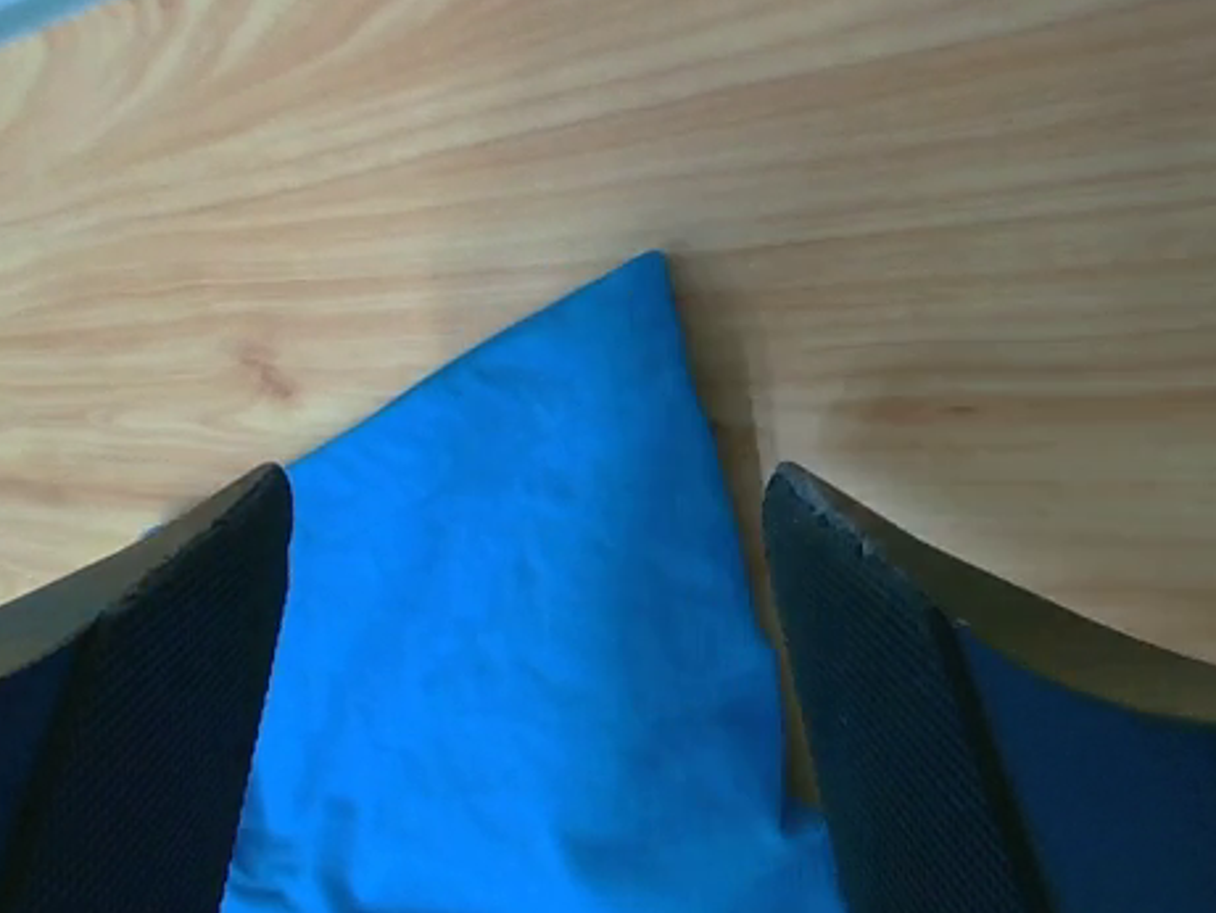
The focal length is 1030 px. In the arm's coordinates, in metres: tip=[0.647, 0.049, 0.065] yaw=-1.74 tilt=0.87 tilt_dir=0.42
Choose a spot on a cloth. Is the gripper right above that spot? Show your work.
Cloth: at (515, 782)
Where the gripper would land: (624, 445)
Offset right in the image ≈ -0.025 m
Offset up in the image ≈ -0.074 m
Image right, in the arm's axes = (cos(yaw), sin(yaw)) = (cos(-1.74), sin(-1.74)) = (-0.168, -0.986)
Image up, in the arm's axes = (-sin(yaw), cos(yaw)) = (0.986, -0.168)
Move = offset right × image right + offset up × image up = -0.025 × (-0.168, -0.986) + (-0.074) × (0.986, -0.168) = (-0.069, 0.037) m
New position = tip + move = (0.647, 0.049) + (-0.069, 0.037) = (0.578, 0.086) m
Distance to move = √((-0.069)² + 0.037²) = 0.078 m
Lined up (within 0.02 m)? 0.078 ≥ 0.02, so no
